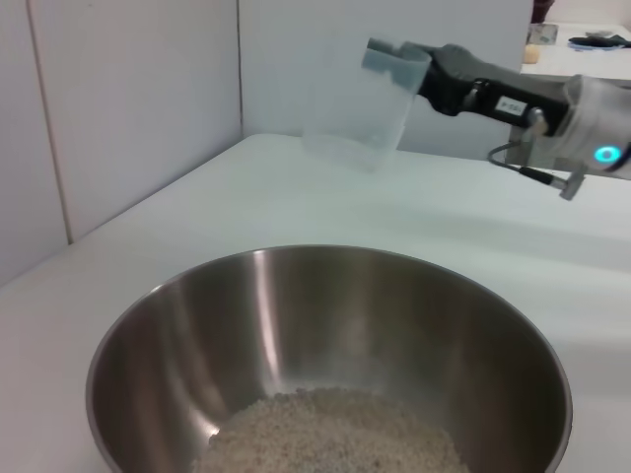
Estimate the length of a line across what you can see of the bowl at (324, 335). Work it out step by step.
True size ≈ 22.1 cm
Edges: (93, 359), (558, 359)
Size in pixels = 558 - 93 = 465 px
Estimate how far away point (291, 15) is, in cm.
81.9
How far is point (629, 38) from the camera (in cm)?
186.8
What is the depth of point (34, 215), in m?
0.523
